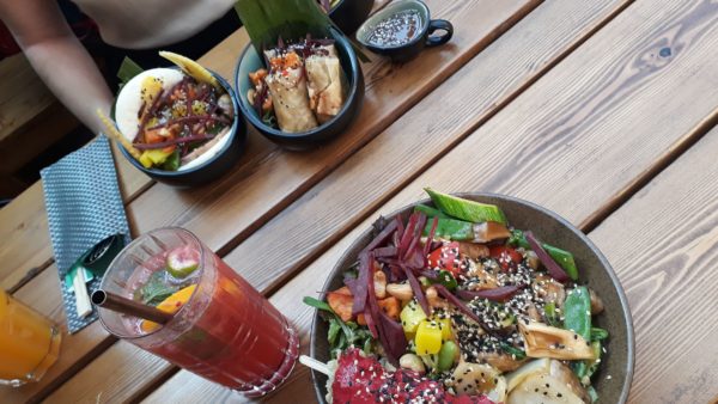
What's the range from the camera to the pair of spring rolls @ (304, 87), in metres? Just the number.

0.745

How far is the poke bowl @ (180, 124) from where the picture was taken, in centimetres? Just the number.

77.3

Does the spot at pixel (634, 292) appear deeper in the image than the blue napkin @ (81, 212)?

No.

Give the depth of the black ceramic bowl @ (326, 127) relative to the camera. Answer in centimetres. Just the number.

73.6

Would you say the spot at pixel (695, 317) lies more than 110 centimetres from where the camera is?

No.

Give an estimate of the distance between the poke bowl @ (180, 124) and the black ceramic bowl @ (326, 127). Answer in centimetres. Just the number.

13.6

